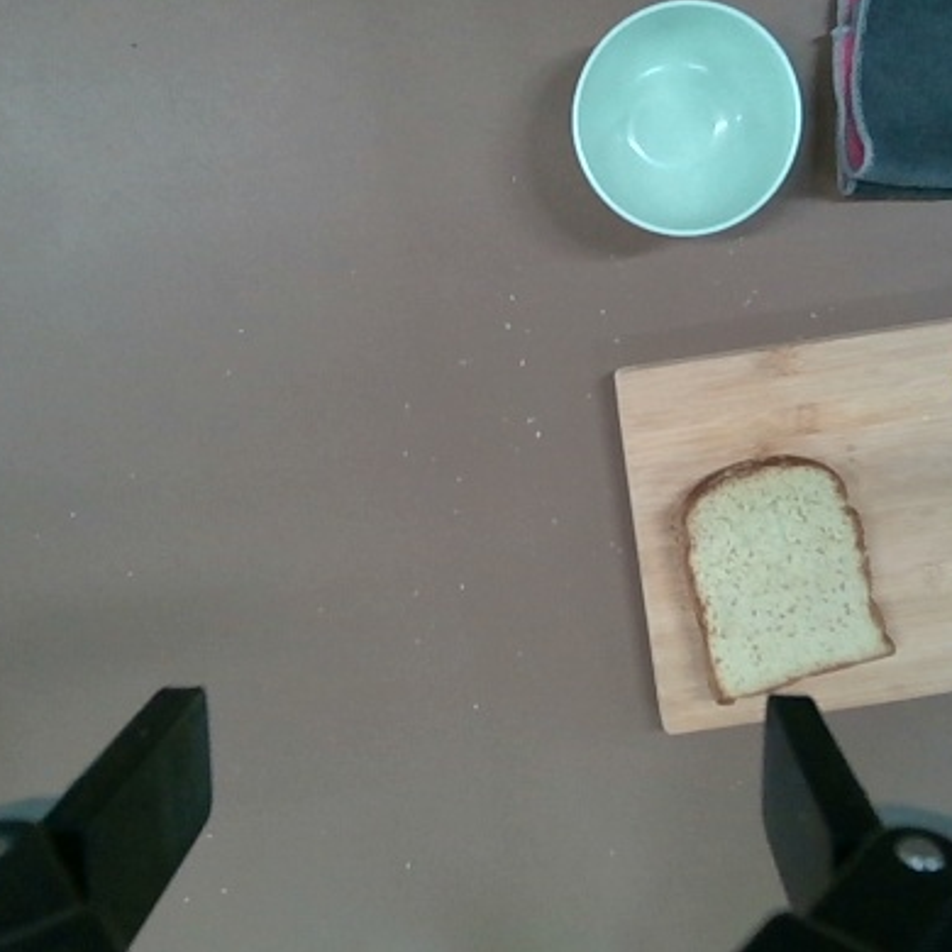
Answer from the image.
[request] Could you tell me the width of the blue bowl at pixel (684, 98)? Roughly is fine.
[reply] ~118 mm
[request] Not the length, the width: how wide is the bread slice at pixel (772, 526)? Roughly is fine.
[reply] ~105 mm
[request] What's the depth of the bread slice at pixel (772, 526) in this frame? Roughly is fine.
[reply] ~556 mm
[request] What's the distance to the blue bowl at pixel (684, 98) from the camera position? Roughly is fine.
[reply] ~523 mm
